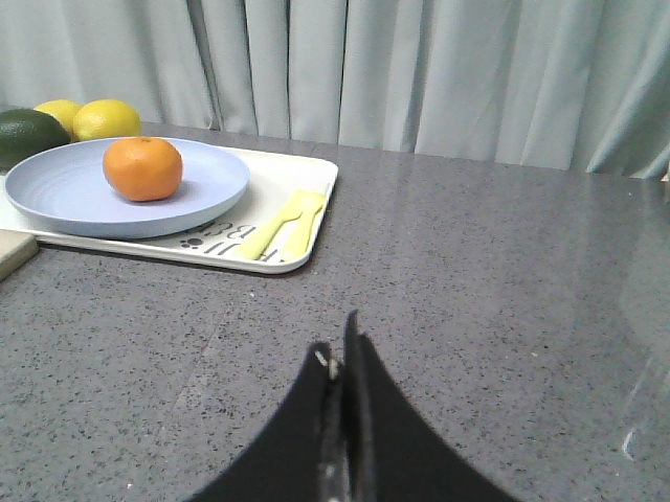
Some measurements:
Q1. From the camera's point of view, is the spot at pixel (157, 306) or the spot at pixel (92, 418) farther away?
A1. the spot at pixel (157, 306)

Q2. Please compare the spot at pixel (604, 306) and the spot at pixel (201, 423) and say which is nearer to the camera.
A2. the spot at pixel (201, 423)

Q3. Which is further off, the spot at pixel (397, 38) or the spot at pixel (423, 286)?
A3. the spot at pixel (397, 38)

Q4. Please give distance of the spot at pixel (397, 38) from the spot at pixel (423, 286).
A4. 39.6 centimetres

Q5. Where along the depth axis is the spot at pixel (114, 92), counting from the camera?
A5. 77.1 centimetres

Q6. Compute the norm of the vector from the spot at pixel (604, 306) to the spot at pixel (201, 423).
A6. 33.1 centimetres

